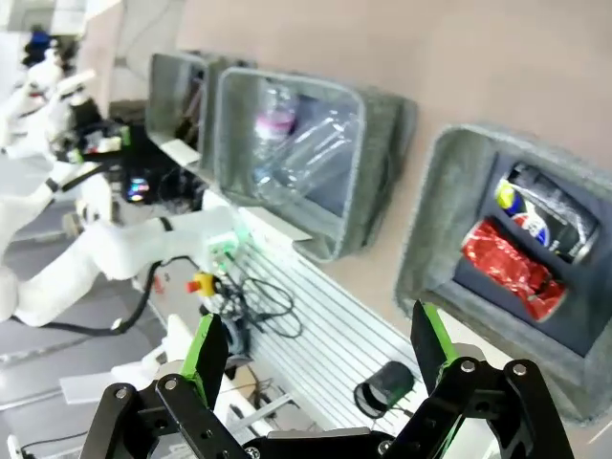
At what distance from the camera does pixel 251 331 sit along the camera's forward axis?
100.5 cm

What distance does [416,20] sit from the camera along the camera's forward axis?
37.8 cm

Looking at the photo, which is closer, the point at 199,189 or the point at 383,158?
the point at 383,158

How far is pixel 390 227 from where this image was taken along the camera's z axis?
46.7 cm

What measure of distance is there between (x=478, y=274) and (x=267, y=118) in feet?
1.270

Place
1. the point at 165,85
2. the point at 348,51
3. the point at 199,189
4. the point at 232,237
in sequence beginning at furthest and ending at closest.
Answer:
1. the point at 199,189
2. the point at 232,237
3. the point at 165,85
4. the point at 348,51

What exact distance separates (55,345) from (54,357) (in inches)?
5.39

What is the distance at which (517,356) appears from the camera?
323 mm

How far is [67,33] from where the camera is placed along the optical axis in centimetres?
366.3

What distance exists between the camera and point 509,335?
35.1cm

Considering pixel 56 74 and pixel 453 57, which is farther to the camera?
pixel 56 74

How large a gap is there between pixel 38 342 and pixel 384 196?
4.008 m

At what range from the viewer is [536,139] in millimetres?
309

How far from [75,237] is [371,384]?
490.7cm

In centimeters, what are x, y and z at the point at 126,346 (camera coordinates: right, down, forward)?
(-198.9, 120.9, 338.9)

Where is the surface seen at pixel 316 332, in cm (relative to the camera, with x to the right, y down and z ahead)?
(2.3, 22.6, 81.2)

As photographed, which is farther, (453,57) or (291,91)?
(291,91)

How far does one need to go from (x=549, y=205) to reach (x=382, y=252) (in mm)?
245

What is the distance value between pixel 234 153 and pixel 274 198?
0.106 meters

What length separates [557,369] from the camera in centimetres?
30.4

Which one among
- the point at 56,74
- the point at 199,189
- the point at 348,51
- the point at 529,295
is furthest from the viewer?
the point at 199,189

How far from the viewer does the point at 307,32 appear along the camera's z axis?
0.507 metres

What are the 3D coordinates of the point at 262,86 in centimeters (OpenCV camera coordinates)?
(-7.4, -25.4, 54.9)
